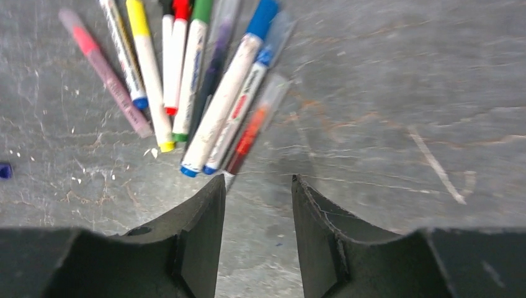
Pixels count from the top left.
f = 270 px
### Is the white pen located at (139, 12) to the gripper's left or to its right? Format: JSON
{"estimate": "left"}

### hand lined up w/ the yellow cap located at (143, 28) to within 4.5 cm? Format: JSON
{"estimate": false}

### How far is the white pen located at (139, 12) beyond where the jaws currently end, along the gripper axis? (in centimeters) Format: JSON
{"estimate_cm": 13.4}

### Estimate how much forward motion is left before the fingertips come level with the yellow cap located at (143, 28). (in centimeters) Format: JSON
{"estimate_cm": 12.4}

